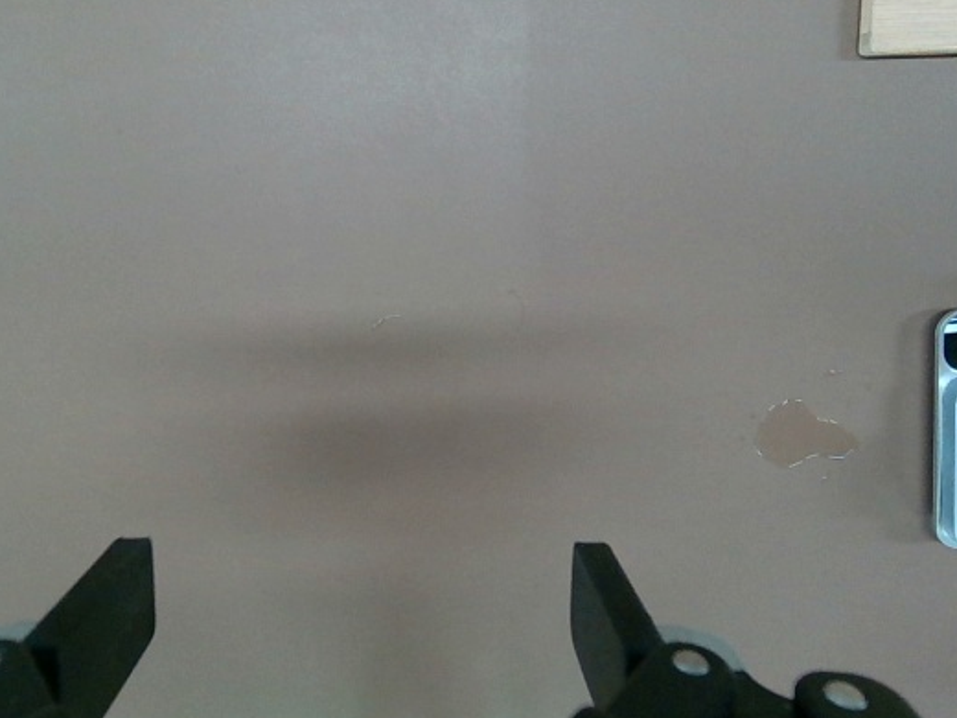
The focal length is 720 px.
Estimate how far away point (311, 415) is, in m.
0.595
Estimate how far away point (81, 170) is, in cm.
56.5
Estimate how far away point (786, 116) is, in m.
0.553
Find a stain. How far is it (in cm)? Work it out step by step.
Location: (792, 437)
Opposite edges: (788, 466), (818, 420)
Size in the image = √((818 - 788)² + (466 - 420)²) = 55 px
Real size ≈ 4.6 cm
Depth = focal length × real size / size in the image = 720 × 4.6 / 55 = 60.2 cm
